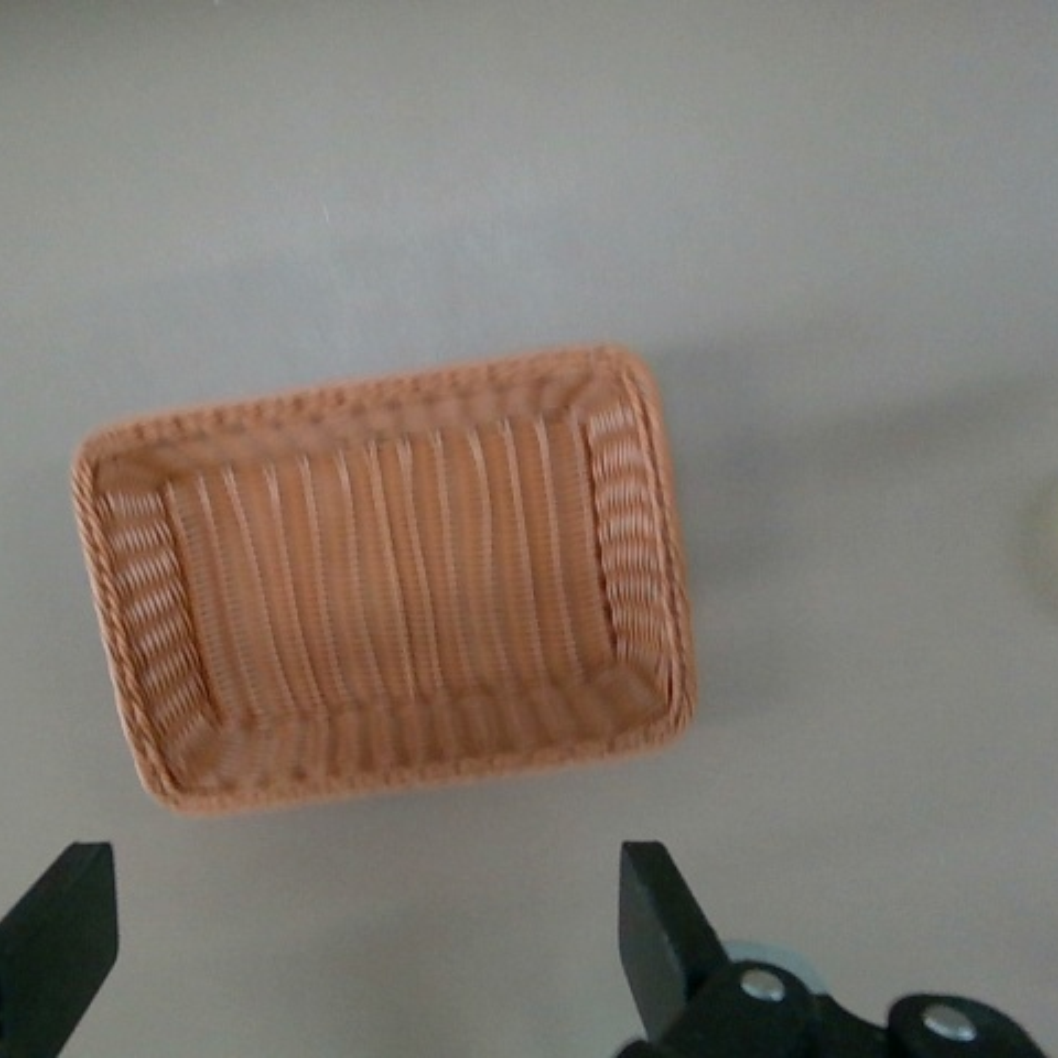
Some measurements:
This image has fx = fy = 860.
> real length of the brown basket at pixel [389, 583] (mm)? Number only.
339
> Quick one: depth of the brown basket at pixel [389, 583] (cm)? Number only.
55.8
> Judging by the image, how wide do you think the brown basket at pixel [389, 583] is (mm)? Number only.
237
